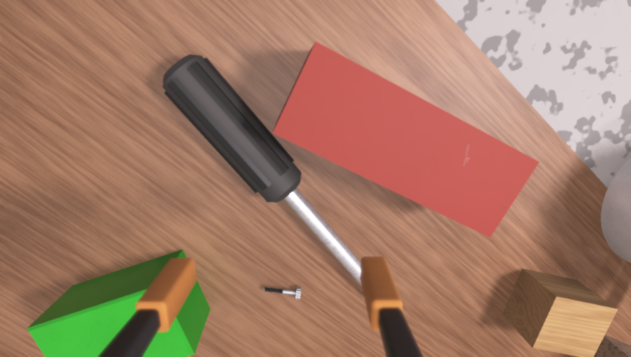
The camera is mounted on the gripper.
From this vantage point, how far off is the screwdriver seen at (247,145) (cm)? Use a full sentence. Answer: Seen from the camera, the screwdriver seen at (247,145) lies at a depth of 16.4 cm.
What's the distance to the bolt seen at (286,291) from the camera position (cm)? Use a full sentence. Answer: Measured from the camera, the bolt seen at (286,291) is 20.5 cm away.
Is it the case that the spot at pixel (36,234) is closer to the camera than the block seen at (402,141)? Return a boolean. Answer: false
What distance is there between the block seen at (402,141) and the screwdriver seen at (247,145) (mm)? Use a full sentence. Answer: The block seen at (402,141) and the screwdriver seen at (247,145) are 67 mm apart.
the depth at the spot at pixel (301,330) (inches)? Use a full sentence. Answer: In this image, the depth of the spot at pixel (301,330) is roughly 8.6 in.
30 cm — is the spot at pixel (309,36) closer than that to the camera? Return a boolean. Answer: true
